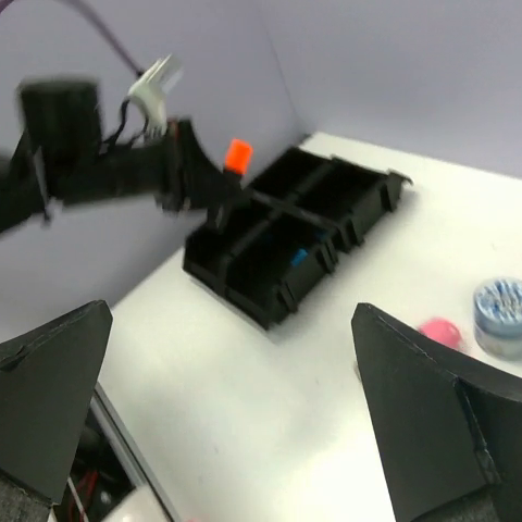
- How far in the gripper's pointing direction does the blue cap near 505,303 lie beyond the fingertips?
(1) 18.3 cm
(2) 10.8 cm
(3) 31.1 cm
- 1
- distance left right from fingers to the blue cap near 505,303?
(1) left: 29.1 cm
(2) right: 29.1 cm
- 2
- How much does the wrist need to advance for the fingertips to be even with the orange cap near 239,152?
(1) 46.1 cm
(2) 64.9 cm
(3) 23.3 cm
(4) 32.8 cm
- 4
